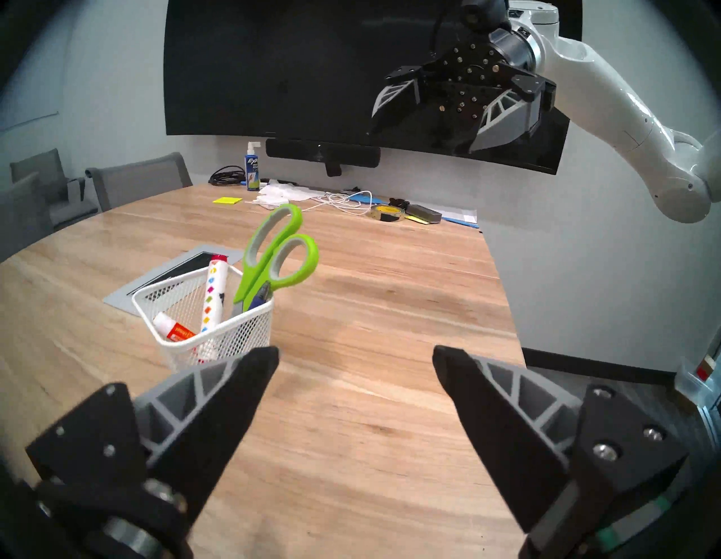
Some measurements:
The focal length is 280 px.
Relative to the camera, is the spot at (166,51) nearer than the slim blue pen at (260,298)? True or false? False
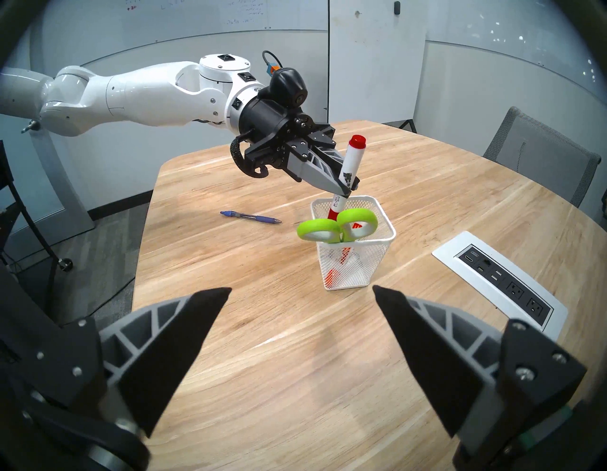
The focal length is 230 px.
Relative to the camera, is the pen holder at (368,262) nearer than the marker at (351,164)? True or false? False
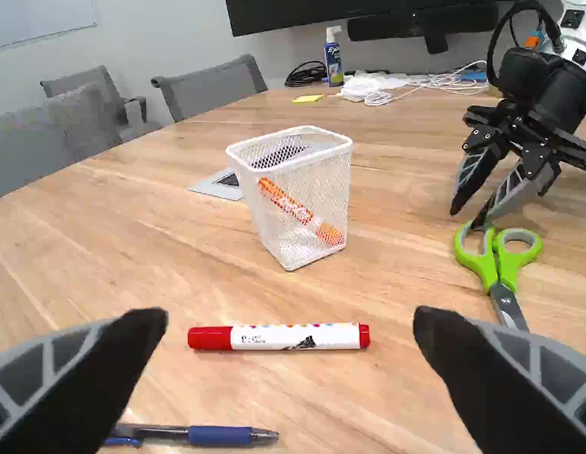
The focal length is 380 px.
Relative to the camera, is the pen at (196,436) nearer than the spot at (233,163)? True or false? True
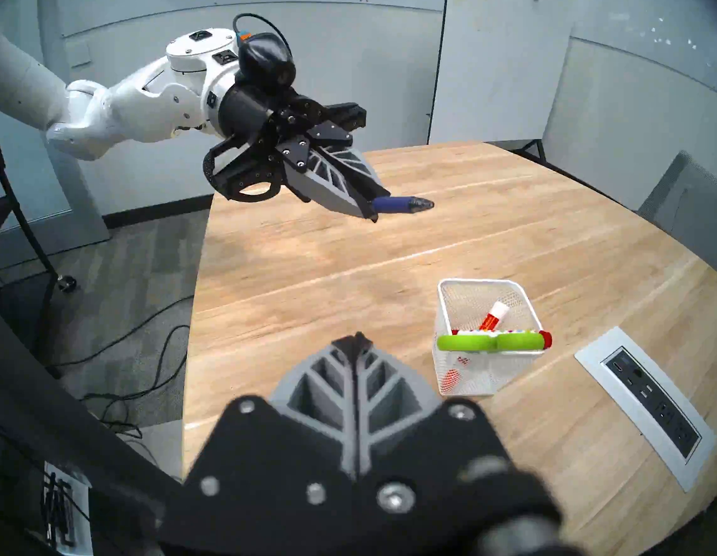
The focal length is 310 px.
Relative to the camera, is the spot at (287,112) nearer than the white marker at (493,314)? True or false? True
